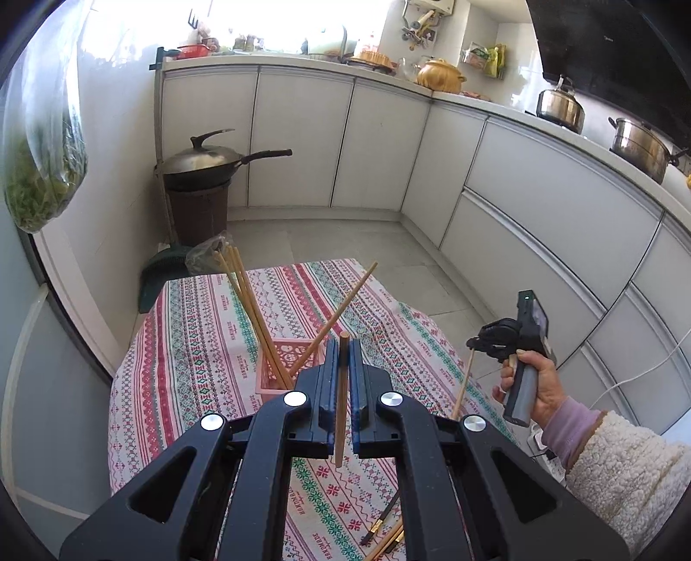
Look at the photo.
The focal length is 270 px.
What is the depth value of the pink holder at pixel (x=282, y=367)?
30.4 centimeters
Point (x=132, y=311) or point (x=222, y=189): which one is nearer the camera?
point (x=132, y=311)
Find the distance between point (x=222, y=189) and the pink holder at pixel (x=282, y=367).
75.5 centimeters
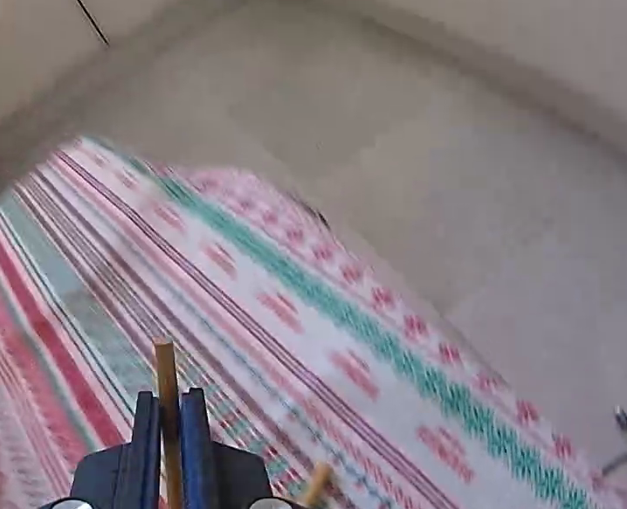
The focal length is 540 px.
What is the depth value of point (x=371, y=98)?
87.7 centimeters
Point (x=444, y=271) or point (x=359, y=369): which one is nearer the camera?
point (x=359, y=369)
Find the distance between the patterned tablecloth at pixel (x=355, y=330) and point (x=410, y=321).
3.3 centimeters
